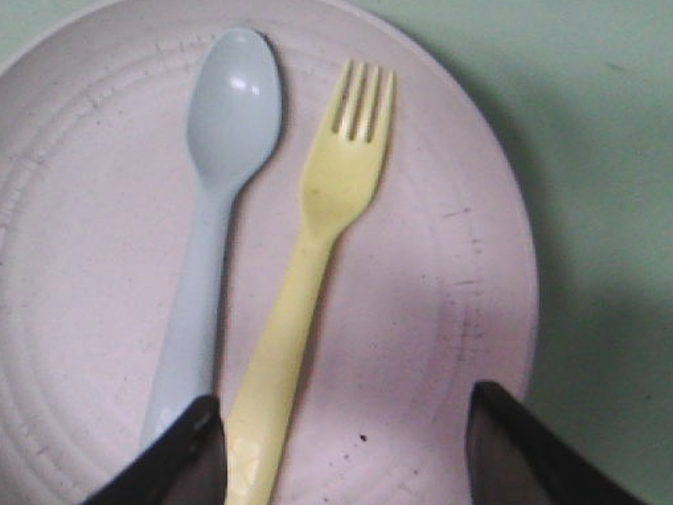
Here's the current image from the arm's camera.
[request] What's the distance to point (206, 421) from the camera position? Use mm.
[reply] I'd estimate 101 mm.
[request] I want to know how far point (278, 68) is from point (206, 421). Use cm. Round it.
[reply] Just about 15 cm.
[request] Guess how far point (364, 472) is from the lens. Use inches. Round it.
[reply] Approximately 8 in.
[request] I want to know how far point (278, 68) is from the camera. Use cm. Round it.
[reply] Maybe 22 cm.
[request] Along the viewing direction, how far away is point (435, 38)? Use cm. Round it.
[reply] It's 22 cm away.
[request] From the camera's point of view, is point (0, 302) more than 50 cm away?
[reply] no
